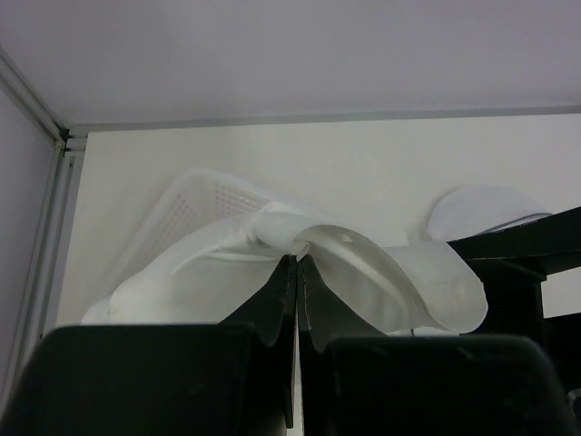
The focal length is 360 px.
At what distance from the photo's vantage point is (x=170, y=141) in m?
0.672

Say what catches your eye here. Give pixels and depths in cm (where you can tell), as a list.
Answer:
- fabric [363,263]
- bin [195,204]: 55.4 cm

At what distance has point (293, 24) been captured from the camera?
544mm

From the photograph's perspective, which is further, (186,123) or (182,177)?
(186,123)

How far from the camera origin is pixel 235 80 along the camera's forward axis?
628 mm

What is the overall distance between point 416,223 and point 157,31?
1.707ft

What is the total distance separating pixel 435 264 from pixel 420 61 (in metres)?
0.582

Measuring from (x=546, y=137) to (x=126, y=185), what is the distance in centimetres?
83.6

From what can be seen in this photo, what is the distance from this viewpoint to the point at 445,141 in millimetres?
709

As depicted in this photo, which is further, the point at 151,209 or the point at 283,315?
the point at 151,209

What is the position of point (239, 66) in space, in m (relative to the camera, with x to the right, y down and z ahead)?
(-0.095, -0.259, 0.602)

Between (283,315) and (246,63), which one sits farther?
(246,63)

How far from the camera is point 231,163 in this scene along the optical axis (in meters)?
0.659

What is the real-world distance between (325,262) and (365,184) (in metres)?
0.514

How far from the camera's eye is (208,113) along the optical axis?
2.277 ft

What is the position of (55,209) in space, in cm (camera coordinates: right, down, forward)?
(-42.4, -1.6, 62.2)

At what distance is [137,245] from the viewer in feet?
1.531

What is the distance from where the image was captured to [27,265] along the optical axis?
581 millimetres
